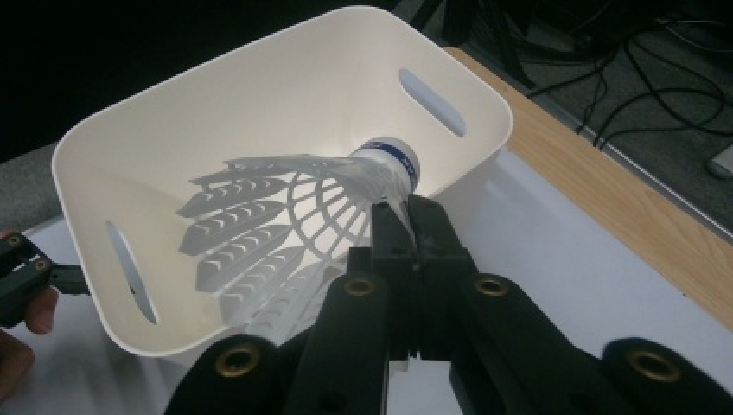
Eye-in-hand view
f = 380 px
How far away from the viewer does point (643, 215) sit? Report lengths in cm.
38.5 cm
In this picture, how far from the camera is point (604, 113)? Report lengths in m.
1.306 m
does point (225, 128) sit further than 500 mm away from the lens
no
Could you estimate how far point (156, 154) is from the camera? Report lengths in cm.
29.3 cm
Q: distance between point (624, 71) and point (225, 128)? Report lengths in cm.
161.3 cm
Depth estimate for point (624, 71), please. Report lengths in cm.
141.1 cm
